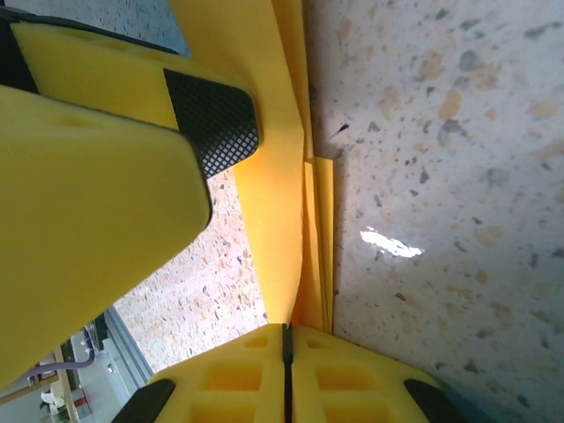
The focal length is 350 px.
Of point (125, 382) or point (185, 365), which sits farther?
point (125, 382)

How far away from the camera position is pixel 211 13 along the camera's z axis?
8.3 centimetres

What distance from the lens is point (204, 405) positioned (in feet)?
0.188

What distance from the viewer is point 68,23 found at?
9.3 centimetres

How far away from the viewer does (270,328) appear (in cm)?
8.6

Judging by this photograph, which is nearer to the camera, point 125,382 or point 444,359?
point 444,359

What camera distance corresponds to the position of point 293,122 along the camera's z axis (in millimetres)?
76

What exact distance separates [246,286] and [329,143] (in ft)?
0.199

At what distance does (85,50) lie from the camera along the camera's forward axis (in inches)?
3.17

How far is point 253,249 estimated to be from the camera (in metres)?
0.100

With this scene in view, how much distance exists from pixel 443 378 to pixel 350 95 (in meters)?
0.057

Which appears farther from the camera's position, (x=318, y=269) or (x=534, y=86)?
(x=318, y=269)

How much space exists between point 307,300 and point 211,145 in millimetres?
45

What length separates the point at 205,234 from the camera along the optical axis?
13.1 centimetres

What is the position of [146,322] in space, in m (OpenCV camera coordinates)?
(-0.090, 0.071, 0.226)

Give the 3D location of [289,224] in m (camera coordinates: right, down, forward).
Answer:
(0.002, 0.002, 0.085)

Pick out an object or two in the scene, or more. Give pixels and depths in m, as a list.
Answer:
- paper [277, 212]: 0.087 m

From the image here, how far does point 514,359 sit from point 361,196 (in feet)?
0.124
